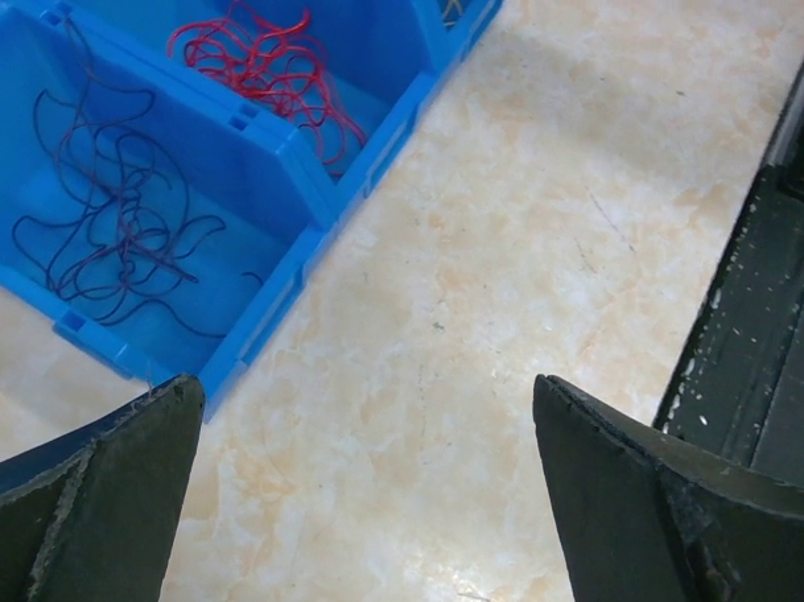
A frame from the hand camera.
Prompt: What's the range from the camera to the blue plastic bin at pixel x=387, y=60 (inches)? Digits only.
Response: 17

